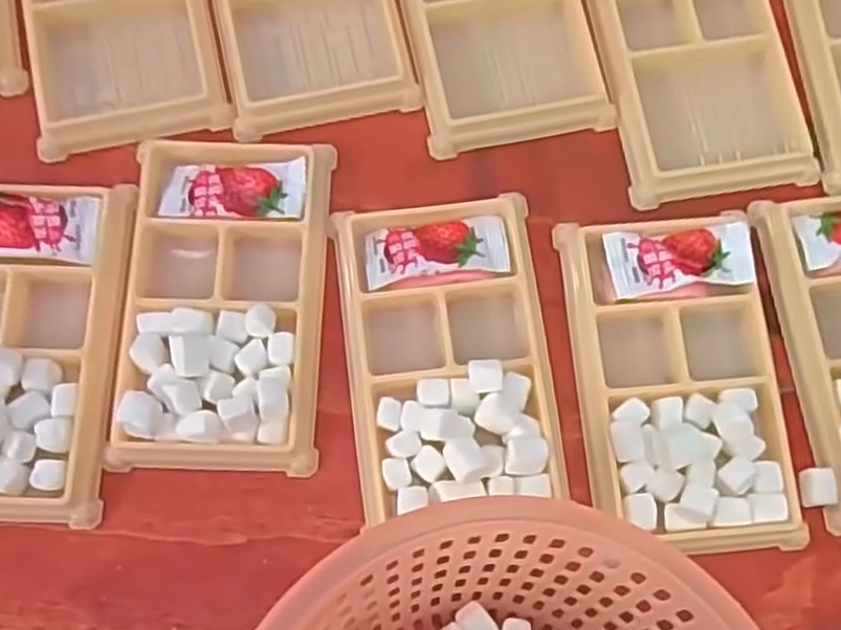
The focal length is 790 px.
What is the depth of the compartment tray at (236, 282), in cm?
30.7
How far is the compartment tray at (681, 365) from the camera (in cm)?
30.7
